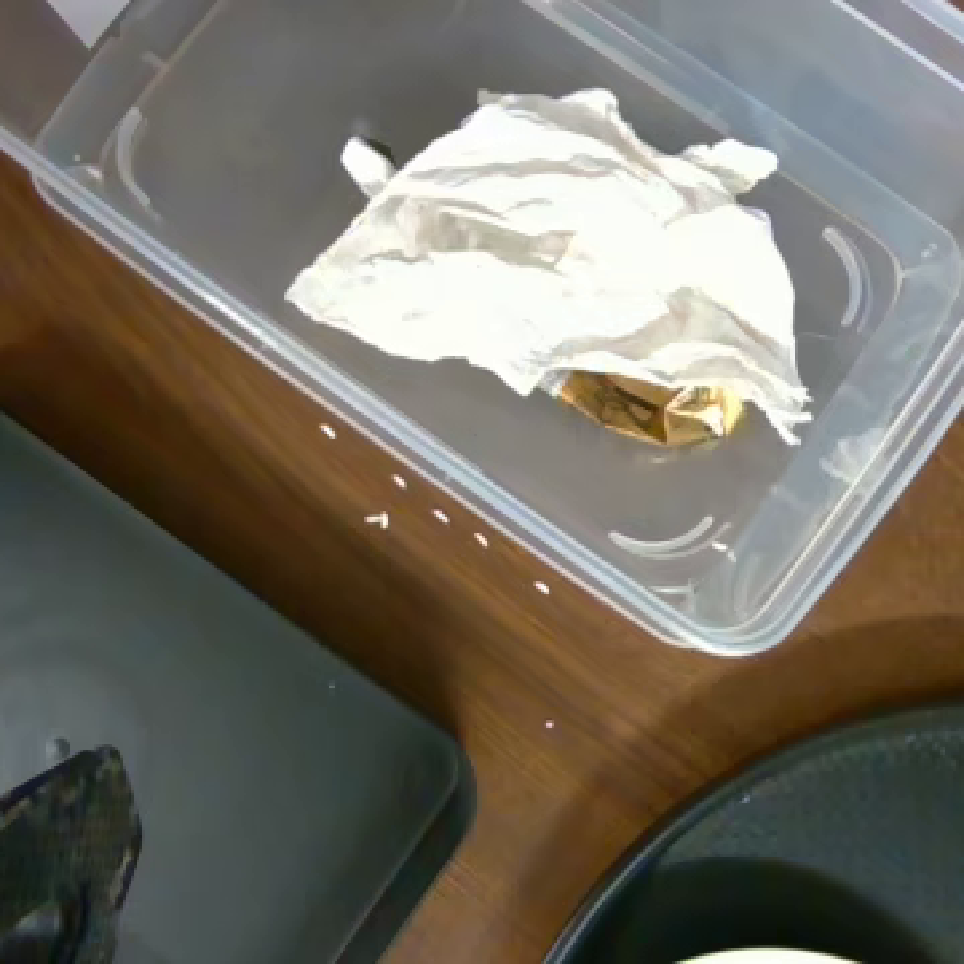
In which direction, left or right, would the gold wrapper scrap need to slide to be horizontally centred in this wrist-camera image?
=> left
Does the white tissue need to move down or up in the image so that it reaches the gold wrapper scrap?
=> down
